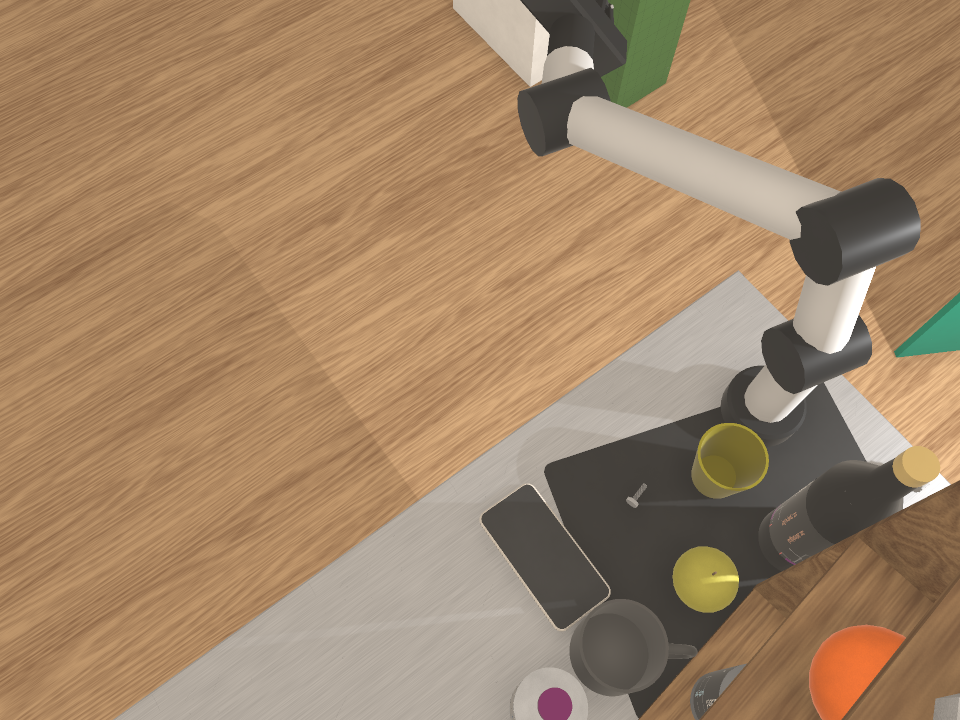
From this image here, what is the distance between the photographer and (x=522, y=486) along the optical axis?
0.969m

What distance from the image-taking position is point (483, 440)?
1.630 m

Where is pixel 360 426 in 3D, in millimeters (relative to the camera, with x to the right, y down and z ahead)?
(-232, 129, 1640)

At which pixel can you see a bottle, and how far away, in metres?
[842,505], 0.761 metres

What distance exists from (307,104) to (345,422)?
0.789m

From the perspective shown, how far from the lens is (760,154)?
1904 mm

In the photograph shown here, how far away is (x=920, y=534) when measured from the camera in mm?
605

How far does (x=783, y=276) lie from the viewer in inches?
70.04

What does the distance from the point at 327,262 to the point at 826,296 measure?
1.217m

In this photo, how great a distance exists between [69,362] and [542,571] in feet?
3.911

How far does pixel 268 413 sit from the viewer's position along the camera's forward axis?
64.95 inches

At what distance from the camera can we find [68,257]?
1.787m

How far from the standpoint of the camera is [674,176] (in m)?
0.794

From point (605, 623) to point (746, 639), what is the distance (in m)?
0.150

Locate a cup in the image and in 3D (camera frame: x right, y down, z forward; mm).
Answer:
(729, 461), at (291, 118, 985)

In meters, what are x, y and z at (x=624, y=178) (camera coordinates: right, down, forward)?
(0.321, -0.403, 1.876)

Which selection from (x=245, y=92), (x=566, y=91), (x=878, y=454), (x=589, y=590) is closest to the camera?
(x=566, y=91)

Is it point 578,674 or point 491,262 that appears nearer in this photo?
point 578,674

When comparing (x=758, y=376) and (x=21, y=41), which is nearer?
(x=758, y=376)
